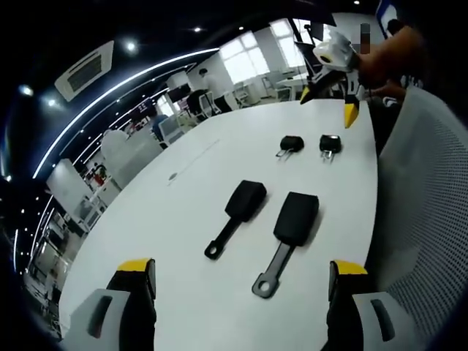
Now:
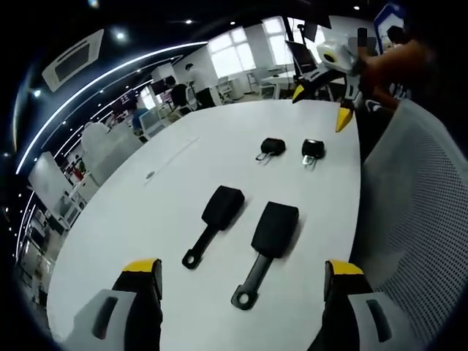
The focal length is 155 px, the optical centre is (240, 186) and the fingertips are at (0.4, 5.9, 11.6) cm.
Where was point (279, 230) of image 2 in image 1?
[301, 217]
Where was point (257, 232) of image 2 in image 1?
[279, 220]
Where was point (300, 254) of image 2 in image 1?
[321, 243]
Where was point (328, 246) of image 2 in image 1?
[348, 235]
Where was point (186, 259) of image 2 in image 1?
[209, 250]
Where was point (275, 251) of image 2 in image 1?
[297, 240]
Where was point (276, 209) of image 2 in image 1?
[296, 198]
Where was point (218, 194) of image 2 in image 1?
[240, 188]
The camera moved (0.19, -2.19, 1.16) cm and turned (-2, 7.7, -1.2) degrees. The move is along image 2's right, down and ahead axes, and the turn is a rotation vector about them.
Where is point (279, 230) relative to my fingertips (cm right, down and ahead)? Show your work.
Same point in image 1: (301, 217)
Lens distortion: small
Corrected for the turn = (301, 217) rotated by (2, -7.7, 1.2) degrees = (277, 211)
Disparity in y = 211 - 230 = -19 px
Pixels from centre = 211 - 186 = 25 px
Depth = (focal length * move down - pixels from centre * move ahead) / disparity = (155 * (-2.19) - 25 * 1.16) / (-19) = (-339.45 - 29) / (-19) = -368.45 / (-19) = 19.4 cm
Right of the camera: about 5.2 cm
Down from the camera: about 5.8 cm
Offset = (right, down, depth) - fingertips = (5.2, 5.8, 19.4) - (0.4, 5.9, 11.6) = (4.8, -0.1, 7.8) cm
Between the fingers? no
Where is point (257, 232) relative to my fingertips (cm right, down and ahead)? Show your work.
Same point in image 1: (279, 220)
Lens distortion: small
Corrected for the turn = (279, 220) rotated by (2, -7.7, 1.2) degrees = (257, 214)
Disparity in y = 214 - 232 = -18 px
Pixels from centre = 214 - 186 = 28 px
Depth = (focal length * move down - pixels from centre * move ahead) / disparity = (155 * (-2.19) - 28 * 1.16) / (-18) = (-339.45 - 32.48) / (-18) = -371.93 / (-18) = 20.7 cm
Right of the camera: about 2.3 cm
Down from the camera: about 6.4 cm
Offset = (right, down, depth) - fingertips = (2.3, 6.4, 20.7) - (0.4, 5.9, 11.6) = (1.9, 0.5, 9.1) cm
Between the fingers? no
